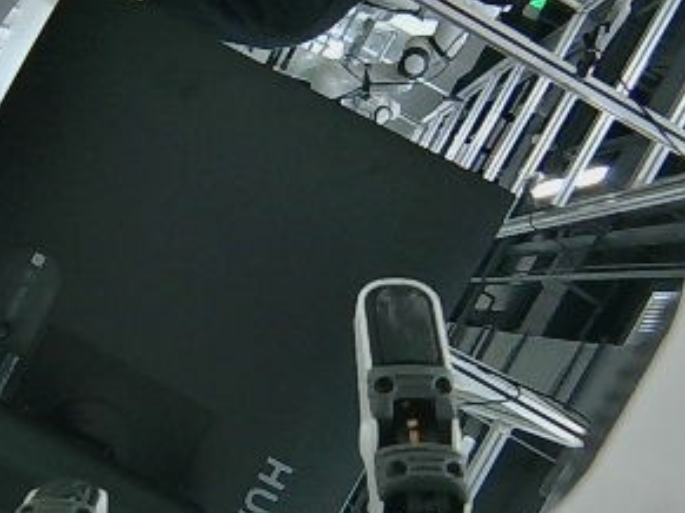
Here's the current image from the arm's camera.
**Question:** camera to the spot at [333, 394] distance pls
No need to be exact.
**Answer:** 673 millimetres.

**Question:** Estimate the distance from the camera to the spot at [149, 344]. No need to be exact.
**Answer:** 668 millimetres.

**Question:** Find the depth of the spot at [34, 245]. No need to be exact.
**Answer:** 669 millimetres.

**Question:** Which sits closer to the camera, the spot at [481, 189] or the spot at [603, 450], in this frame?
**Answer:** The spot at [603, 450].

